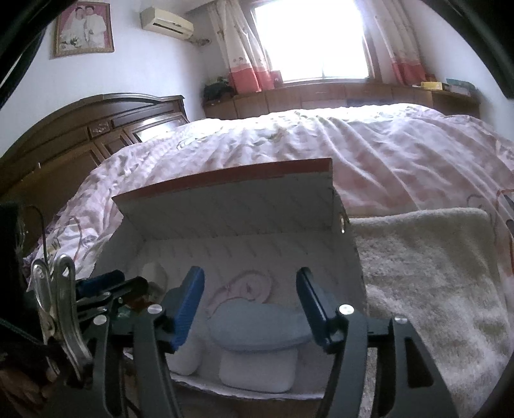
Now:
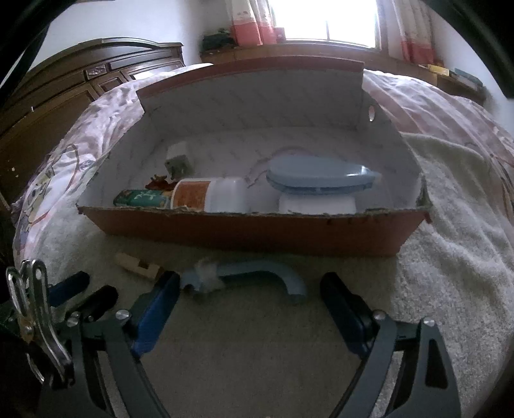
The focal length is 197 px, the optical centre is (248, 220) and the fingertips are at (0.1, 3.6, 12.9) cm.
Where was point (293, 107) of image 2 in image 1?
[257, 218]
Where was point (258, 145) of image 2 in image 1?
[221, 266]
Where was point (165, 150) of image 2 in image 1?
[144, 260]
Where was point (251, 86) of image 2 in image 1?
[209, 201]
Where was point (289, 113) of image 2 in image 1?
[254, 223]
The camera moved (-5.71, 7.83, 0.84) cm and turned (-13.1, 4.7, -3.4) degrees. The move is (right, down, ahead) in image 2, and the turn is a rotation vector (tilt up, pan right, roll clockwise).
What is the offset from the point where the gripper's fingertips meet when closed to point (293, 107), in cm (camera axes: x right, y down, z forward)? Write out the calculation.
In image 1: (257, 218)
Lens distortion: too large to triangulate
Estimated depth ≈ 19.3 cm
Right of the camera ≈ 5.1 cm
Down from the camera ≈ -12.7 cm
Offset = (right, down, depth) − fingertips = (5.1, -12.7, 19.3) − (0.1, 3.6, 12.9) = (5.0, -16.3, 6.4) cm
Would the fingertips close on that exact spot? no
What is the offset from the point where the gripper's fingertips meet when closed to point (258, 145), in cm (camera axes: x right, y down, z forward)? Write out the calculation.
In image 1: (221, 266)
Lens distortion: small
Corrected for the turn = (221, 266) rotated by (13.1, -4.7, 3.4) degrees = (204, 218)
Shift in y = 218 − 145 = 73 px
Pixels from centre = 218 − 220 = -2 px
Depth = (focal length × move down − pixels from centre × move ahead) ÷ shift = (197 × 7.83 − (-2) × 0.84) ÷ 73 = (1542.51 − (-1.68)) ÷ 73 = 1544.19 ÷ 73 = 21.2 cm
Right of the camera ≈ 1.1 cm
Down from the camera ≈ -8.4 cm
Offset = (right, down, depth) − fingertips = (1.1, -8.4, 21.2) − (0.1, 3.6, 12.9) = (1.0, -12.0, 8.3) cm
Would the fingertips close on that exact spot? no
